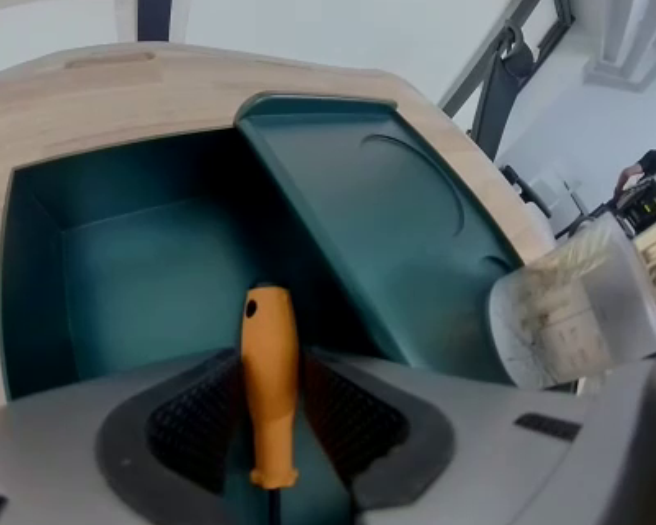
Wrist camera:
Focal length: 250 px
In camera coordinates, the screwdriver seen at (269, 361) has a depth of 10 cm.
In this image, the depth of the open drawer seen at (122, 271) is roughly 10 cm.
The camera's distance to the surface at (164, 12) is greater than its distance to the surface at (166, 317) by 18 cm.
Along the camera's viewing axis, the surface at (279, 118) is 12 cm out.
Taking depth into account, the surface at (166, 317) and the box seen at (384, 205) are 12 cm apart.
The distance from the camera to the box seen at (384, 205) is 12 cm.
Of the surface at (440, 219) and the surface at (271, 381), the one farther from the camera is the surface at (440, 219).
The depth of the surface at (404, 171) exceeds that of the surface at (351, 386) by 7 cm.
